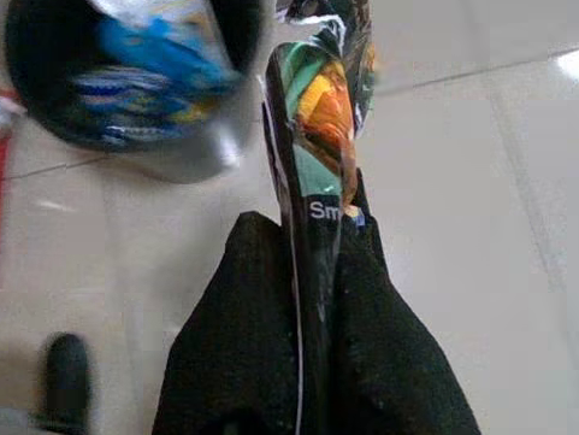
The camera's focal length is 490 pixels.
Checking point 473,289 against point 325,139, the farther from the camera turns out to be point 473,289.
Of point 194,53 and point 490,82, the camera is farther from point 490,82.
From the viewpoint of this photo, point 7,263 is 672 millimetres away.
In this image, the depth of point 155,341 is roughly 653 millimetres.
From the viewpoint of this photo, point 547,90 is 675 millimetres away.
